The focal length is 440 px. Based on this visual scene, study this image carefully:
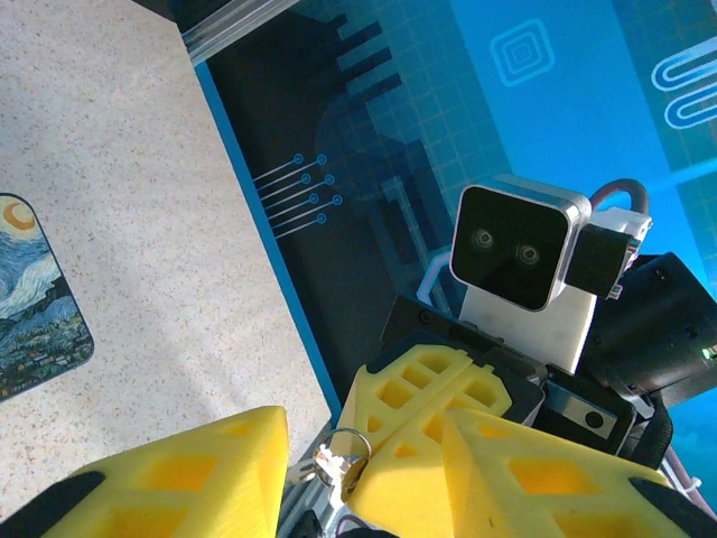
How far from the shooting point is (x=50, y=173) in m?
0.417

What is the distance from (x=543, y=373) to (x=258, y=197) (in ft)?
2.297

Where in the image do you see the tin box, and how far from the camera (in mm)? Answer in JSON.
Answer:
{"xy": [34, 303], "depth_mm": 289}

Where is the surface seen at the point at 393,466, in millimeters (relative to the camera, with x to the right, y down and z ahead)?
(9, 52, 113)

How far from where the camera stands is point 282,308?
0.718 m

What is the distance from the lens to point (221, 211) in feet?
2.142

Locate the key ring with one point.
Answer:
[347, 452]

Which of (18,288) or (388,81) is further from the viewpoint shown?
(388,81)

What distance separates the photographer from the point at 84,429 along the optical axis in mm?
364

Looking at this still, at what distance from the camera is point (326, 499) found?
0.636 metres

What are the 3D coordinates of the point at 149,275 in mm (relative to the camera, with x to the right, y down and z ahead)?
(-234, 8, 485)

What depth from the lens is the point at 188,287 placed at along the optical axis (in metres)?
0.536

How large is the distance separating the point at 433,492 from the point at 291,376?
58.4 cm

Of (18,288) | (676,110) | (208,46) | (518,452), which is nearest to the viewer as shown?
(518,452)

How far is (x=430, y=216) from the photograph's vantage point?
2.321 ft

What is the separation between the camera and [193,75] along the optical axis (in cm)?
71.2

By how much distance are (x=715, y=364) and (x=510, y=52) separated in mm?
570

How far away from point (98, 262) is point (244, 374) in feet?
0.766

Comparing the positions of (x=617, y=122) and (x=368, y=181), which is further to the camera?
(x=368, y=181)
